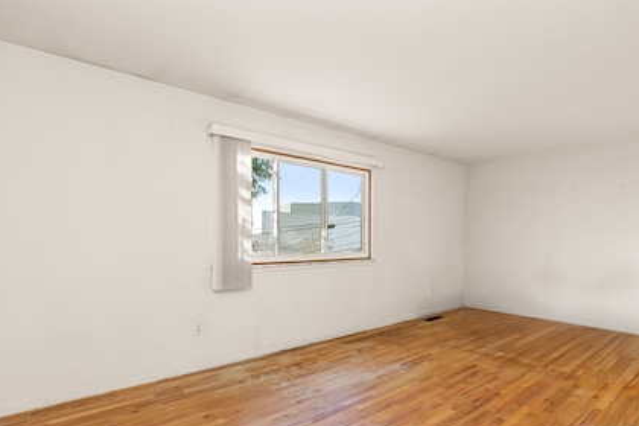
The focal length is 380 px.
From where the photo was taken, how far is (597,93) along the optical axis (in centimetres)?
348

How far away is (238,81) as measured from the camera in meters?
3.37

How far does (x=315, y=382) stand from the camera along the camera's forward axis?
3.13m

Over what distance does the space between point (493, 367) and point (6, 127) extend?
4332mm

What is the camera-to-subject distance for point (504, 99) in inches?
145

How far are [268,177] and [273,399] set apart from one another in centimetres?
228

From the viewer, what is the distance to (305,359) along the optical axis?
3.74 m

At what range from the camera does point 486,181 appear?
639 centimetres

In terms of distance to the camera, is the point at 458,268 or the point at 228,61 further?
the point at 458,268

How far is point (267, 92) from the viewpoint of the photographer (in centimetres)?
358

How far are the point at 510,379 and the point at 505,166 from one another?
156 inches

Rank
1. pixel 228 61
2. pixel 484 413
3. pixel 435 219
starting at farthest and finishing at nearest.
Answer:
1. pixel 435 219
2. pixel 228 61
3. pixel 484 413

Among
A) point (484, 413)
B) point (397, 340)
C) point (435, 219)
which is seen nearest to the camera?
point (484, 413)

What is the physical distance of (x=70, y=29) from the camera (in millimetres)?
2649

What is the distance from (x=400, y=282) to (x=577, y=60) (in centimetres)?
342

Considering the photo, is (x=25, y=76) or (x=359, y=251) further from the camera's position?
(x=359, y=251)

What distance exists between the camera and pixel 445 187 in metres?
6.26

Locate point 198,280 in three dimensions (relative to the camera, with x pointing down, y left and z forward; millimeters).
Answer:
(638, 1098, 3526)

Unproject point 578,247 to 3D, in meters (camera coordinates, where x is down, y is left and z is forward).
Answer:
(0.50, -3.69, 5.26)

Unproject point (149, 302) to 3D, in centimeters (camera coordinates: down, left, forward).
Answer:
(77, 142, 325)

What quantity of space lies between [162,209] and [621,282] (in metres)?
5.62

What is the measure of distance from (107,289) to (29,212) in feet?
2.47

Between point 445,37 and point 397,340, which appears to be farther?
point 397,340
